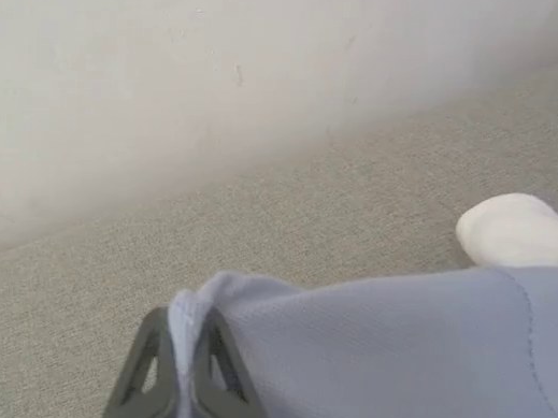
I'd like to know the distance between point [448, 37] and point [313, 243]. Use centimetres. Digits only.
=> 31.3
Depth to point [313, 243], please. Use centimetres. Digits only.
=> 32.7
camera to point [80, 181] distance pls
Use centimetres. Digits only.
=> 47.1
